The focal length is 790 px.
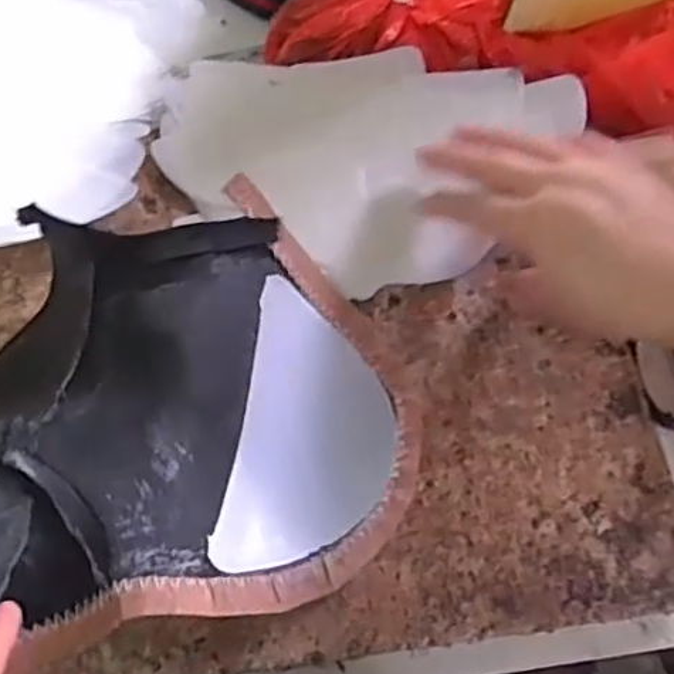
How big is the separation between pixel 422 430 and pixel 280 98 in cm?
21.7

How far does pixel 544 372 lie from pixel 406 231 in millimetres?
106

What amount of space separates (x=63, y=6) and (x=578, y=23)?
13.42 inches

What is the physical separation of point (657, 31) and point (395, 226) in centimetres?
23.2

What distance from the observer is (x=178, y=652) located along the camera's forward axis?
0.353 meters

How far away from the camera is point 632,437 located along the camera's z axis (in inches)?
17.61

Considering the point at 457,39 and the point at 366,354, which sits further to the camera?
the point at 457,39

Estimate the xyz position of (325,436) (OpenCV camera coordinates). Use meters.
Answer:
(-0.008, 0.049, 0.398)

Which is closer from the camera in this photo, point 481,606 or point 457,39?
point 481,606

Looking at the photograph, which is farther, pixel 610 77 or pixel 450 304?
pixel 610 77

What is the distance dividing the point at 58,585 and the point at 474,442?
218mm

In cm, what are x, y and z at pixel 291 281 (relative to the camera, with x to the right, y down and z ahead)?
(-2.6, -3.0, 42.1)

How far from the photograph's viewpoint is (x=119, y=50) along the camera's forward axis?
0.490 meters

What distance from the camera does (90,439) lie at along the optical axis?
1.197ft

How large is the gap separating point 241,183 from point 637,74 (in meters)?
0.266

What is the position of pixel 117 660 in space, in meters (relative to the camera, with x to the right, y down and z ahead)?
(-0.099, 0.144, 0.346)

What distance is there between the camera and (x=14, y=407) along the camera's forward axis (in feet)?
1.182

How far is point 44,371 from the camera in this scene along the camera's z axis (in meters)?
0.369

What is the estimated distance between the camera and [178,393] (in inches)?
14.75

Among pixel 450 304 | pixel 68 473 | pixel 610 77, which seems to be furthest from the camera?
pixel 610 77

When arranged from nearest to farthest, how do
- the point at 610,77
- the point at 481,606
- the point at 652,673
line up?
the point at 481,606 < the point at 610,77 < the point at 652,673

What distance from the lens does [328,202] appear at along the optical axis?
453mm

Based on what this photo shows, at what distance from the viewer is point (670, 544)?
43.0cm
